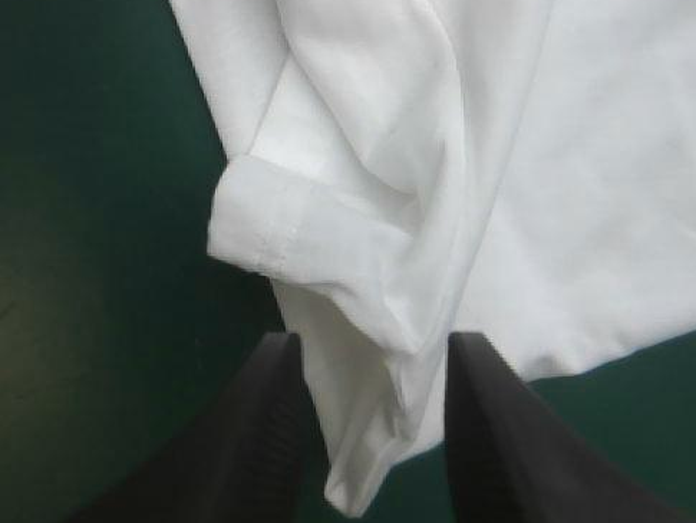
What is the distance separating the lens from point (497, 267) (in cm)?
23.9

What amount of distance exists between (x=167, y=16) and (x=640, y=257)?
0.579 ft

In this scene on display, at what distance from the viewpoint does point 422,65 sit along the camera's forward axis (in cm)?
22.6

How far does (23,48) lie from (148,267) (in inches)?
3.04

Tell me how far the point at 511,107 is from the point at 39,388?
0.577 ft

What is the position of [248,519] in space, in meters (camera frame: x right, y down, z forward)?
(-0.010, 0.027, 0.078)

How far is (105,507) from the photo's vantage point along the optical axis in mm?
73

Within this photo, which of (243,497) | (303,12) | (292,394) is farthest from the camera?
(303,12)

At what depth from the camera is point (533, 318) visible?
0.243m

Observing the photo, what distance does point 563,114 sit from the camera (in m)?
0.234

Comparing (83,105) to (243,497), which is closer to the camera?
(243,497)

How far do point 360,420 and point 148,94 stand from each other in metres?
0.121

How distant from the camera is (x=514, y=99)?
22.9cm

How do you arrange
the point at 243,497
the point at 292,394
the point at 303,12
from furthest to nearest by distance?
the point at 303,12 → the point at 292,394 → the point at 243,497

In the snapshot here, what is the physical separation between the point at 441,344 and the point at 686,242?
0.357ft

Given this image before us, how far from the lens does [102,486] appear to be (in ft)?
0.786

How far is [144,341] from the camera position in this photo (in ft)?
0.770

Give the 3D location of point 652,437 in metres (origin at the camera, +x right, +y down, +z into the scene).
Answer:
(0.107, 0.061, 0.255)

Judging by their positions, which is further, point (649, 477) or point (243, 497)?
point (649, 477)

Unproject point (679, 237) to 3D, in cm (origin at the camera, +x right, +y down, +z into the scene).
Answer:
(11.5, -0.8, 24.4)

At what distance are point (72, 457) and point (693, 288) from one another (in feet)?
0.703

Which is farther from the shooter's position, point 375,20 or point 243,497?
point 375,20

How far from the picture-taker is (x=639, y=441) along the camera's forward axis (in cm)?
25.4
